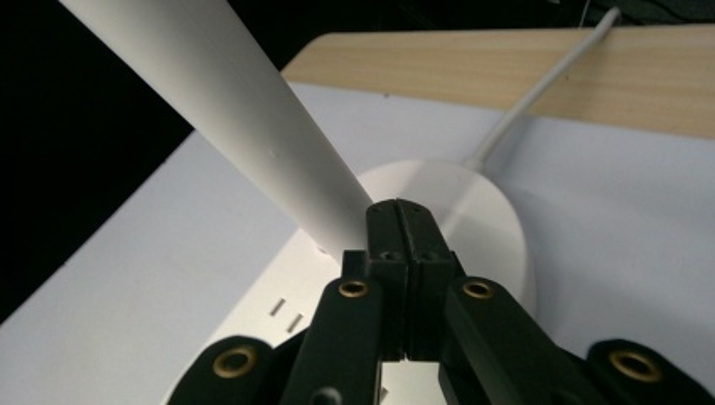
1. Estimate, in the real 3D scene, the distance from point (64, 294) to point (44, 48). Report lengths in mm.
220
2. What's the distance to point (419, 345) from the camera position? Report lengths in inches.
3.1
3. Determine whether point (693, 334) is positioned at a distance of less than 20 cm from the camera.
yes
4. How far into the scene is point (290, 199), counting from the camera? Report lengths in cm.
9.5
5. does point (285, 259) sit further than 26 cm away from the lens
no
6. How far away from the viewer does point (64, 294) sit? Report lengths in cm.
30.5
